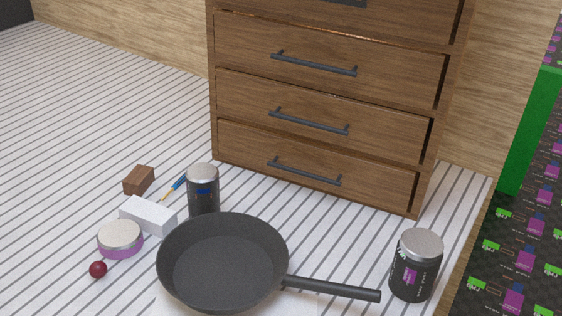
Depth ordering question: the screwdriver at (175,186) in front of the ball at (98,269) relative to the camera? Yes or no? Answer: No
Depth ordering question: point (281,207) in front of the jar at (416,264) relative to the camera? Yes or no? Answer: No
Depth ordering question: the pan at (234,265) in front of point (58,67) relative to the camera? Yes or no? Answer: Yes
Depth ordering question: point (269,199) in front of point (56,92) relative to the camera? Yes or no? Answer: Yes
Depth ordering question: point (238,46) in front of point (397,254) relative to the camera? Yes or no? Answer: No
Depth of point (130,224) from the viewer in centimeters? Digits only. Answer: 99.3
